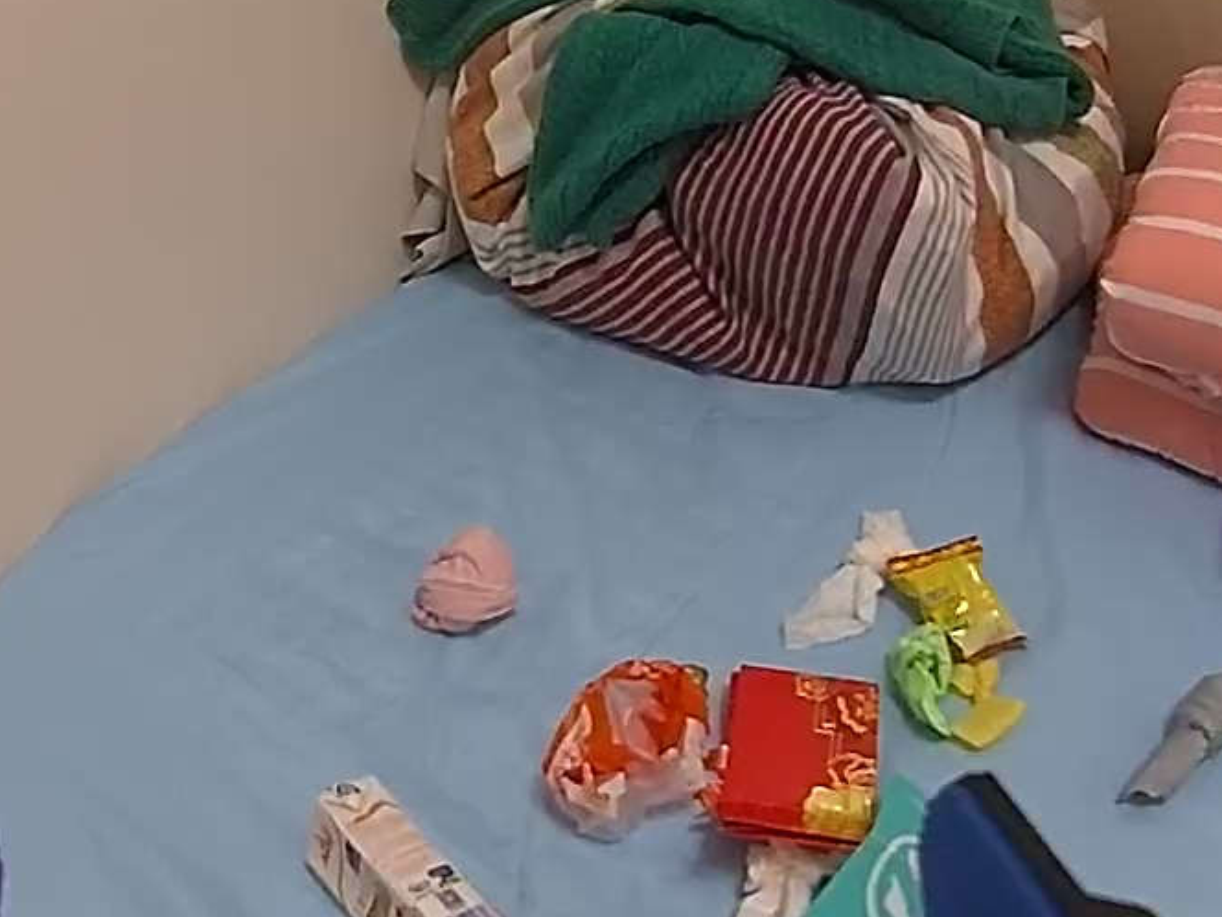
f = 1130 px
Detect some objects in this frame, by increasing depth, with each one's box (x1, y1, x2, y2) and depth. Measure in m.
- orange plastic bag: [541, 659, 710, 840], 0.576 m
- red box: [710, 667, 880, 849], 0.592 m
- yellow snack bag: [885, 536, 1027, 661], 0.645 m

